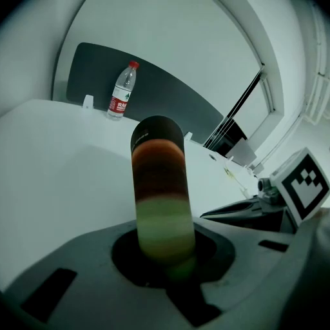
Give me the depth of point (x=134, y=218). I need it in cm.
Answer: Depth: 15.4 cm.
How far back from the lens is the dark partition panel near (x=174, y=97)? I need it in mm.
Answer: Maybe 388 mm.
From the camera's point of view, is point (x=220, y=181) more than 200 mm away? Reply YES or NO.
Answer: YES
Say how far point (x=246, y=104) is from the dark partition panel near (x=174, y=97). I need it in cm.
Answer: I'd say 96.9 cm.
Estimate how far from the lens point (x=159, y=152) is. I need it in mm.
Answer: Maybe 91 mm.
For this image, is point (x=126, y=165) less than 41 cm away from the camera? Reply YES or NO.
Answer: YES
